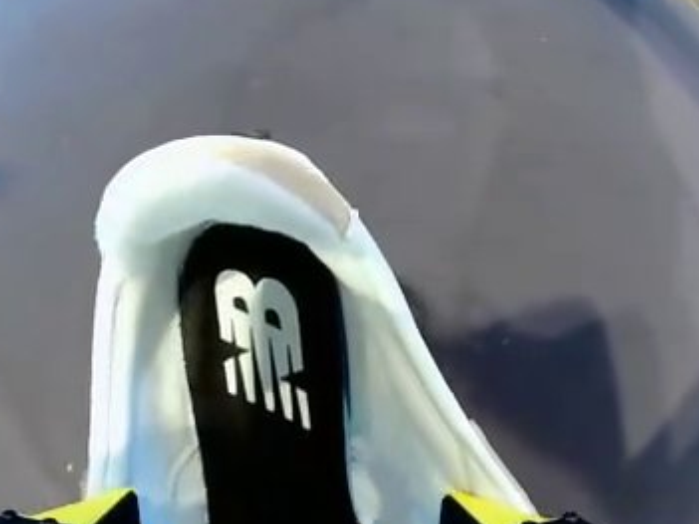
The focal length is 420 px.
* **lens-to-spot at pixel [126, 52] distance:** 218 mm
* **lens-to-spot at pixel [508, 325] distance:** 192 mm
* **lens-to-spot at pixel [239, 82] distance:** 213 mm
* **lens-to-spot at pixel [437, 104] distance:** 212 mm
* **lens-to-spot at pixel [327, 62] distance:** 216 mm
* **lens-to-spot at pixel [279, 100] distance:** 211 mm
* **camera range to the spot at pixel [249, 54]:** 217 mm
